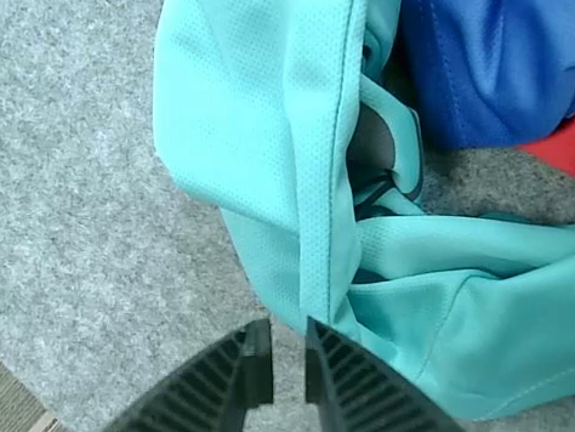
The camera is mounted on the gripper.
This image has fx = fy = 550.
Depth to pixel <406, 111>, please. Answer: 17.1 centimeters
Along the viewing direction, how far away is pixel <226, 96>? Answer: 17.7 centimeters
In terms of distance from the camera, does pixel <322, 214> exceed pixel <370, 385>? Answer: yes
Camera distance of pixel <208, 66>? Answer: 17.9 centimeters
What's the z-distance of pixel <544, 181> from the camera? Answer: 20.8 centimeters
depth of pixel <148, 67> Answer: 24.4 centimeters
